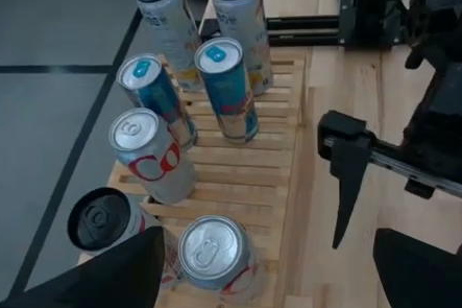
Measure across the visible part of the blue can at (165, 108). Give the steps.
Physical size ≈ 13.6 cm
Opposite edges: (130, 59), (192, 145)
Apparent size = sqrt((192 - 130)^2 + (145 - 59)^2) = 106 px
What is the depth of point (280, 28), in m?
0.78
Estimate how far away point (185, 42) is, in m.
0.44
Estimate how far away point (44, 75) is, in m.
2.29
